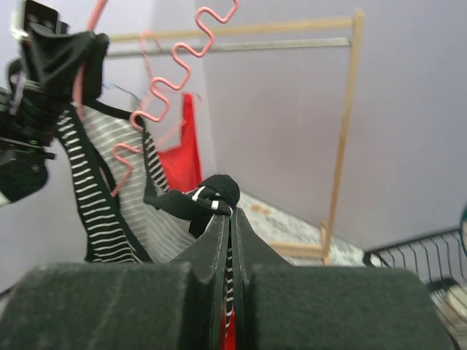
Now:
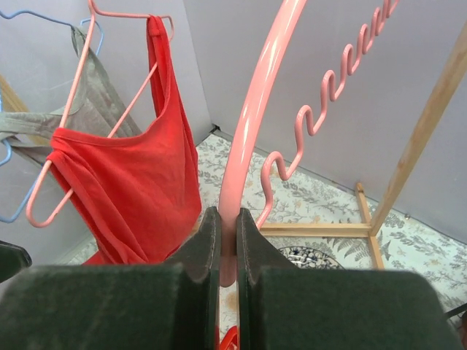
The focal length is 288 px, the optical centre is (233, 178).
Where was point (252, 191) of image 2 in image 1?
hidden
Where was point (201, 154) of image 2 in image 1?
hidden
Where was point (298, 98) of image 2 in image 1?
[278, 154]
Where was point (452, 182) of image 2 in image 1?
[381, 217]
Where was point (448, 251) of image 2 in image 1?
hidden
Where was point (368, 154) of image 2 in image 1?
[327, 196]
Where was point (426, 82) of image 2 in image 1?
[353, 143]
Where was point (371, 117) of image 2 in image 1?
[325, 168]
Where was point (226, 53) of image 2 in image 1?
[232, 122]
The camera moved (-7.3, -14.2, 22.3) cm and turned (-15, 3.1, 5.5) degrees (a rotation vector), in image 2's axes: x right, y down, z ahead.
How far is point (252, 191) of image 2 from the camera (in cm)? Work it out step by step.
Match in image 1: hidden, so can't triangulate
Estimated depth ≈ 74.5 cm
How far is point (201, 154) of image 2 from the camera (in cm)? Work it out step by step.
Match in image 1: hidden, so can't triangulate
Estimated depth ≈ 86.1 cm
